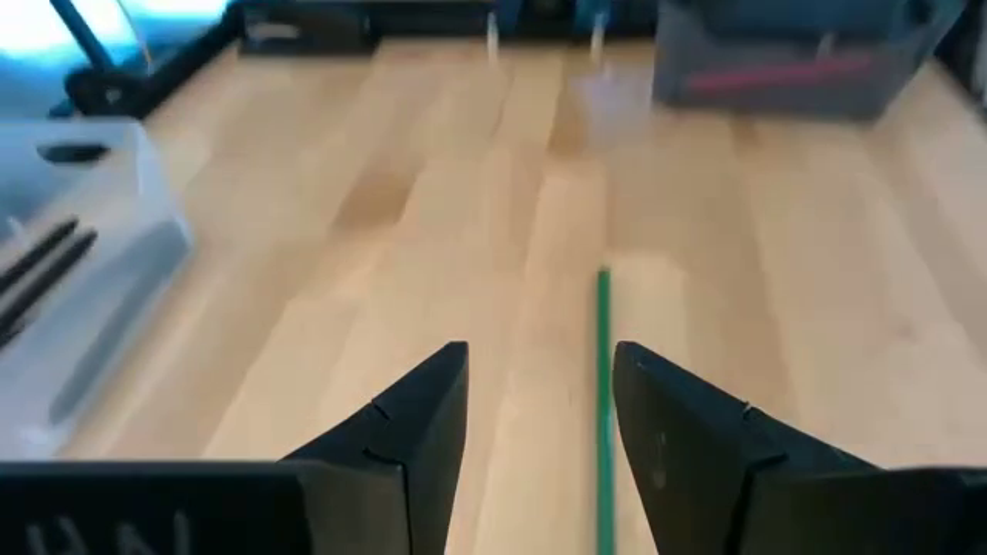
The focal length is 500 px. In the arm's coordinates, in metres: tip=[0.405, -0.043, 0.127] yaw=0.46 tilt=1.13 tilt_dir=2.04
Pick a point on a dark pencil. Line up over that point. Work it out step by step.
Dark pencil: at (56, 236)
Spot straight below the gripper: below the picture
Offset right in the picture ≈ -0.320 m
Offset up in the picture ≈ 0.202 m
Picture right, in the arm's axes = (cos(yaw), sin(yaw)) = (cos(0.46), sin(0.46)) = (0.896, 0.444)
Picture up, in the arm's axes = (-sin(yaw), cos(yaw)) = (-0.444, 0.896)
Move = offset right * picture right + offset up * picture up = -0.320 * (0.896, 0.444) + 0.202 * (-0.444, 0.896) = (-0.376, 0.039) m
Target = tip + move = (0.405, -0.043) + (-0.376, 0.039) = (0.029, -0.004) m
Length of the move = sqrt((-0.376)^2 + 0.039^2) = 0.378 m
Lined up before the move (within 0.02 m)? 0.378 >= 0.02, so no
